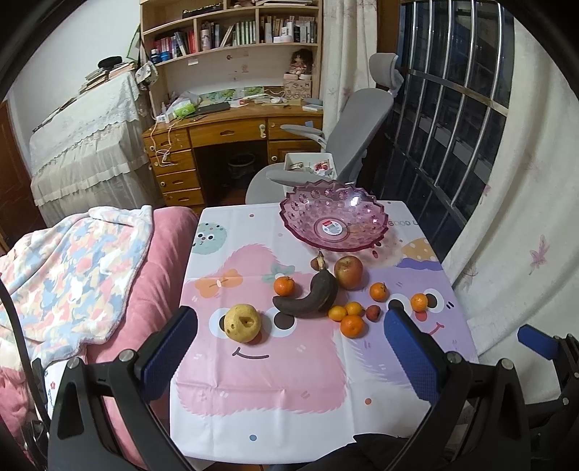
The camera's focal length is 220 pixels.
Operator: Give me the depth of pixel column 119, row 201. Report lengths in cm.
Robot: 129.2cm.
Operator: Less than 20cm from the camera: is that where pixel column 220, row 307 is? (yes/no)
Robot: No.
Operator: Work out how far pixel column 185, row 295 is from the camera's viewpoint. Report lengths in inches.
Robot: 18.0in.
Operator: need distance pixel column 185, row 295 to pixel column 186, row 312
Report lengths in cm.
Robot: 40.6cm.
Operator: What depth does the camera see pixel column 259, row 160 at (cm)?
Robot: 176.1cm.
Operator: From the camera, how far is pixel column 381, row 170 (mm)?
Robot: 1068mm.
